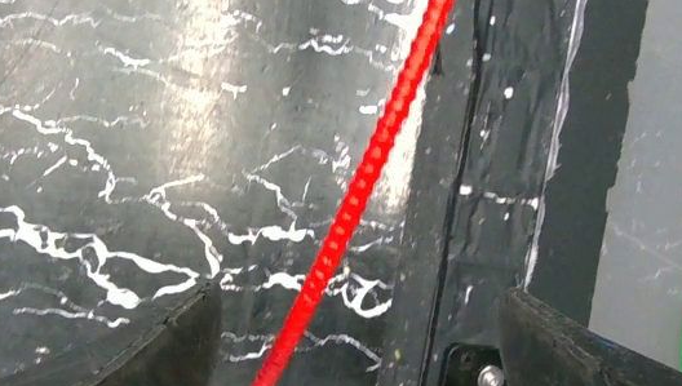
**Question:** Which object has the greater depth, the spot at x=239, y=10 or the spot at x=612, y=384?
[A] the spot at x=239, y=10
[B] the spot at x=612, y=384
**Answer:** A

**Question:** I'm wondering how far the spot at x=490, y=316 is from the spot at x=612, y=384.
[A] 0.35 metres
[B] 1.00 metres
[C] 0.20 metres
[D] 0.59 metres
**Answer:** A

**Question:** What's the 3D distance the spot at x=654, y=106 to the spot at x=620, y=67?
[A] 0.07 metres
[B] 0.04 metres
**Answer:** B

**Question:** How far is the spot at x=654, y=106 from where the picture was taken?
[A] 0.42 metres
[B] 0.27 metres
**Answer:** A

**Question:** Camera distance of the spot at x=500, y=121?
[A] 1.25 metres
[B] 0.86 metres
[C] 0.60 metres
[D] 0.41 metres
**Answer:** D

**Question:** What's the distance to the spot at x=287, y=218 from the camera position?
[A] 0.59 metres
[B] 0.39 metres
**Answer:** B

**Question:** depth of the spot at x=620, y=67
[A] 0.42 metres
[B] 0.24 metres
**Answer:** A

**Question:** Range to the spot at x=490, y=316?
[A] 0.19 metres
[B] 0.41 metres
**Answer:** B

